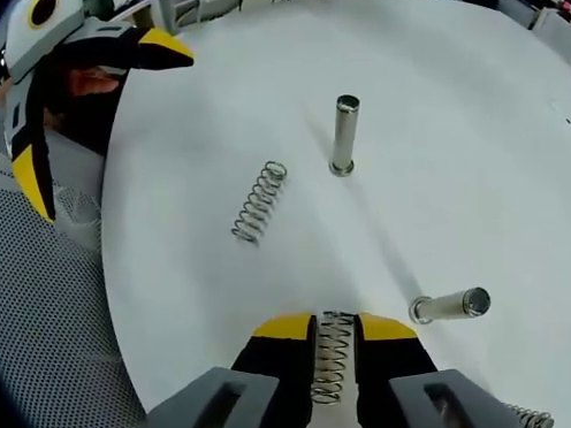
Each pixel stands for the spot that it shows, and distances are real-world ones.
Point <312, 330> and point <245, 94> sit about 21 cm from each other.
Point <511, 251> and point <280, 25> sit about 39 cm from each other.
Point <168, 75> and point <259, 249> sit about 28 cm from each other.
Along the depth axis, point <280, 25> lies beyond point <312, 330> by 20 cm.
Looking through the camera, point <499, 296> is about 10 cm away.
